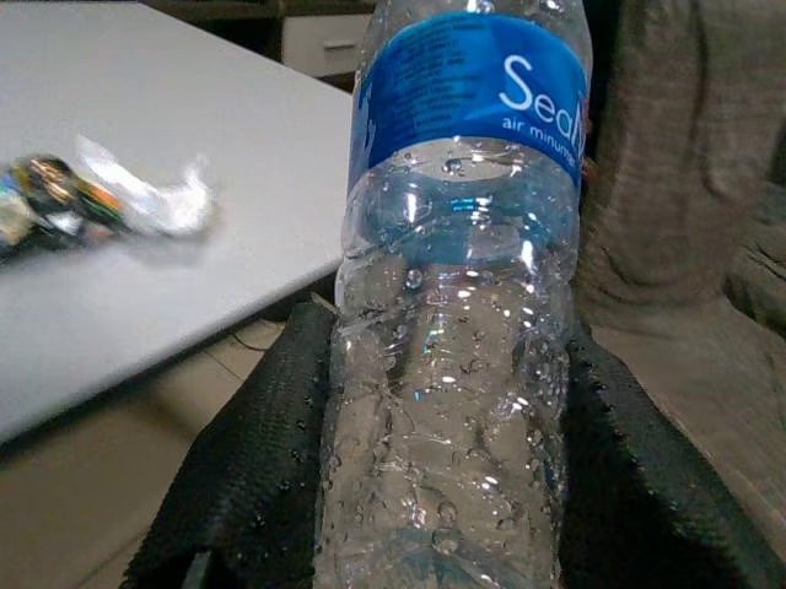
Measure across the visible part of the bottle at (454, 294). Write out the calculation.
Real size ~ 4.0 cm
Edges: (336, 287), (570, 301)
Size in pixels = sqrt((570 - 336)**2 + (301 - 287)**2) = 234 px
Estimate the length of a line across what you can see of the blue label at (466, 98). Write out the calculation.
Real size ~ 4.5 cm
Edges: (357, 100), (586, 97)
Size in pixels = sqrt((586 - 357)**2 + (100 - 97)**2) = 229 px
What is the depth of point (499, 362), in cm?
7.0
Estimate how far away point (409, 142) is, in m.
0.086
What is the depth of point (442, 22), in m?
0.089
